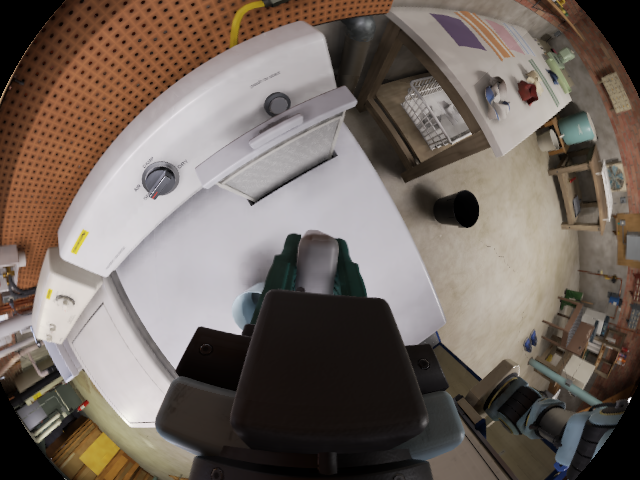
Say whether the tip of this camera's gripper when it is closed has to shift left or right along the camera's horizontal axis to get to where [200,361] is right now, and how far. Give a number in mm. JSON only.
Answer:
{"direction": "left", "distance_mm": 30}

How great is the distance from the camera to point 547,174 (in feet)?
4.632

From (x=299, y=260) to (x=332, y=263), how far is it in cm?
1.9

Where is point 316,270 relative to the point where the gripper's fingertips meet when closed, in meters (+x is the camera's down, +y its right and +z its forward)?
(0.013, 0.001, -0.051)

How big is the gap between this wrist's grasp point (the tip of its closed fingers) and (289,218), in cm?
24.4

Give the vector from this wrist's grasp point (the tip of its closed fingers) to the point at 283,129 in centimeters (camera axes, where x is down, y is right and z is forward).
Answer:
(-11.3, -3.3, 1.8)

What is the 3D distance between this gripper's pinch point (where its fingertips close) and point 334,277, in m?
0.050

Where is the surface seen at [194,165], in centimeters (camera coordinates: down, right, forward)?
(-12.8, -21.6, 30.3)

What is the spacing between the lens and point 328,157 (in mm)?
420

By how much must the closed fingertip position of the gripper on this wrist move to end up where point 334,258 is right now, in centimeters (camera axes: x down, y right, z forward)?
(0.6, 1.1, -4.8)

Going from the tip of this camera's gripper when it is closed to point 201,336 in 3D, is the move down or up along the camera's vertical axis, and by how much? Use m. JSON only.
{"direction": "down", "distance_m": 0.026}

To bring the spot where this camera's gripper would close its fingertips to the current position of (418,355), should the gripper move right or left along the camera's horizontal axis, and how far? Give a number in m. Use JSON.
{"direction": "right", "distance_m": 0.036}

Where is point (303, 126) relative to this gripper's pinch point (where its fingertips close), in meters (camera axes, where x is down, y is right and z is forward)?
(-0.123, -0.014, 0.031)

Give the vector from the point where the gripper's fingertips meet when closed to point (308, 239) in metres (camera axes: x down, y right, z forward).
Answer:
(-0.005, -0.003, -0.050)

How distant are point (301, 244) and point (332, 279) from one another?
27 millimetres

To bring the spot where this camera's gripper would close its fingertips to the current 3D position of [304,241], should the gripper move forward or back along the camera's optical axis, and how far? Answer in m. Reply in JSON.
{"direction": "back", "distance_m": 0.049}

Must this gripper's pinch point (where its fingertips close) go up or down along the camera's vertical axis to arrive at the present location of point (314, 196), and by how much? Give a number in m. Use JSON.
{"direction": "up", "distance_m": 0.088}

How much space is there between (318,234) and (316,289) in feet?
0.105

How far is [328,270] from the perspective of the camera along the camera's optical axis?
0.390 ft

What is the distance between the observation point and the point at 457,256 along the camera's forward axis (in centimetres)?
139.0
